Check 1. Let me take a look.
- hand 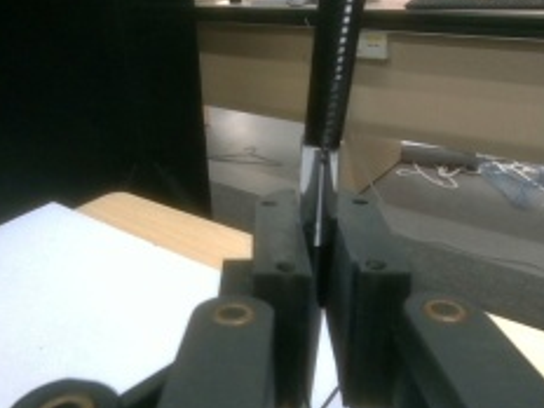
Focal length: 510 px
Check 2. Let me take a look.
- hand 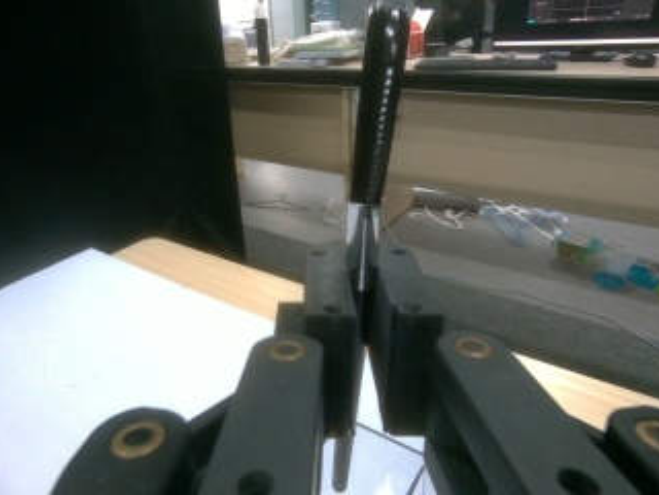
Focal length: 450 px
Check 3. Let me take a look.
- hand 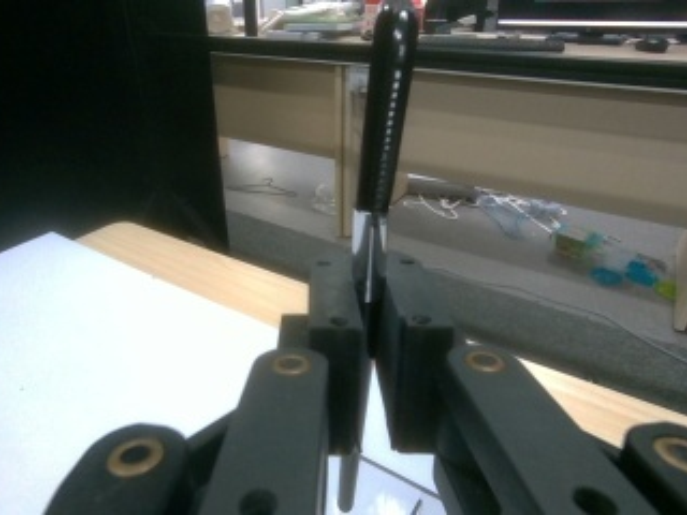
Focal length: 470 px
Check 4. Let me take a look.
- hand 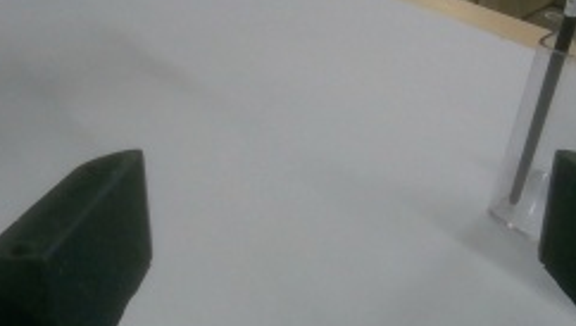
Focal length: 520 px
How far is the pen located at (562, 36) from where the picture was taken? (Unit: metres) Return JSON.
{"answer_m": 0.21}
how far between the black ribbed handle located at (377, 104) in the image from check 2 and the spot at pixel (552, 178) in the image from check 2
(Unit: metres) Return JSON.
{"answer_m": 1.52}
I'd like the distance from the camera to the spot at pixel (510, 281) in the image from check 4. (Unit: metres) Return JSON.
{"answer_m": 0.25}
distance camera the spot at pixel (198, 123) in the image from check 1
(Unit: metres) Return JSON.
{"answer_m": 1.43}
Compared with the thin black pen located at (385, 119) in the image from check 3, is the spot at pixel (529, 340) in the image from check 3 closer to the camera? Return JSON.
{"answer": false}
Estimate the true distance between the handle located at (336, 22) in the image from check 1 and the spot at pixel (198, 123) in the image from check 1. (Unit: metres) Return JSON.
{"answer_m": 1.38}
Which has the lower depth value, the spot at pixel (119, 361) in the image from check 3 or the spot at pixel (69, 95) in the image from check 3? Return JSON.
{"answer": "spot at pixel (119, 361) in the image from check 3"}
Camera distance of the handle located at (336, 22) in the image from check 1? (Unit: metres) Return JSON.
{"answer_m": 0.08}
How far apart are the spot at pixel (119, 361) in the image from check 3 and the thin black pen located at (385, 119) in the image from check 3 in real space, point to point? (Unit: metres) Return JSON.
{"answer_m": 0.36}
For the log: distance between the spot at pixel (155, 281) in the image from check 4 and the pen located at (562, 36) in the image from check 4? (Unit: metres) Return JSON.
{"answer_m": 0.21}
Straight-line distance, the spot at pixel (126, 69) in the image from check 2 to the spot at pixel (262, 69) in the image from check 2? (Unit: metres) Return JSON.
{"answer_m": 0.36}
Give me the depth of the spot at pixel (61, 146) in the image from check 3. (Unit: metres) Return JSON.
{"answer_m": 1.05}
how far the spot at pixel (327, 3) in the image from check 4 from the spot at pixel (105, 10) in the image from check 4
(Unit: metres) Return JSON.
{"answer_m": 0.21}
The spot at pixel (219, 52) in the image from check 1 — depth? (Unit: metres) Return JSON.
{"answer_m": 1.92}
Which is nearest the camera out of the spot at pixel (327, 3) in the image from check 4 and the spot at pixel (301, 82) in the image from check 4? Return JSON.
{"answer": "spot at pixel (301, 82) in the image from check 4"}
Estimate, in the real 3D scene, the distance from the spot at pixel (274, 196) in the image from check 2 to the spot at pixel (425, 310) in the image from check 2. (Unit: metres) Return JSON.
{"answer_m": 2.43}
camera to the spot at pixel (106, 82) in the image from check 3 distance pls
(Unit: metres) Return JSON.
{"answer_m": 1.14}
